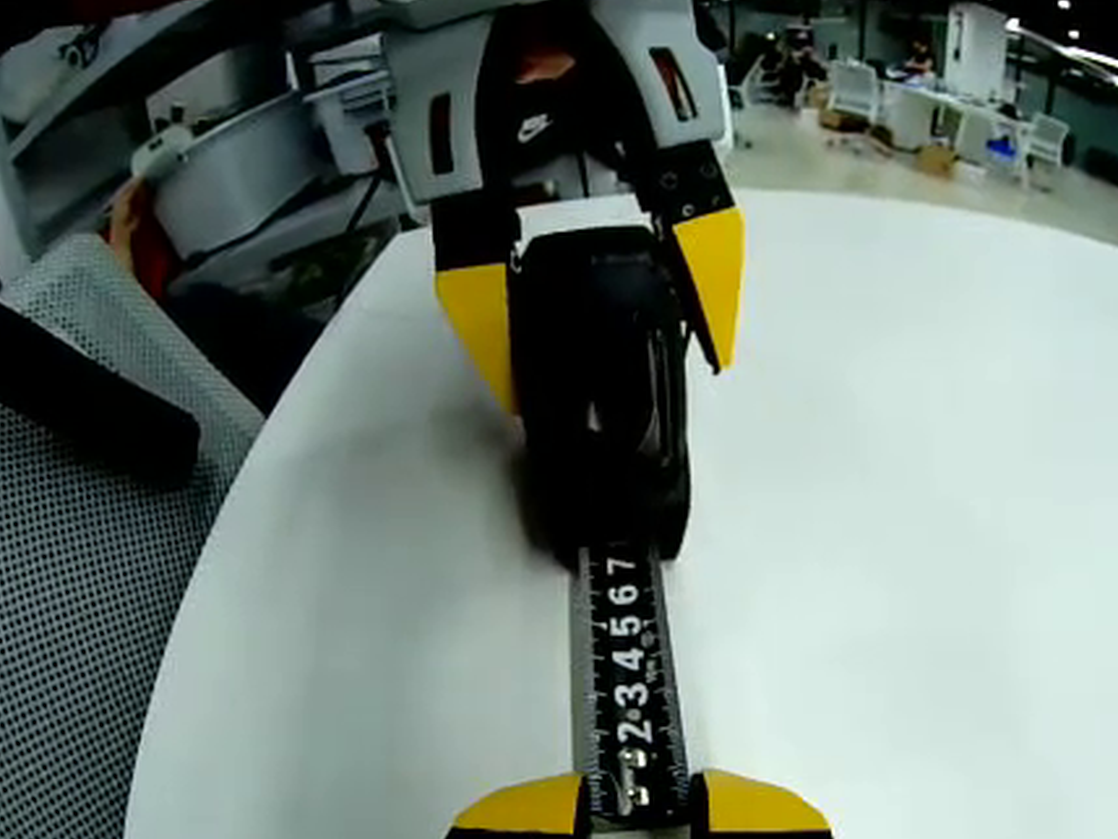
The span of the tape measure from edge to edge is 23 mm.
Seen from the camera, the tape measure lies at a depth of 118 mm.
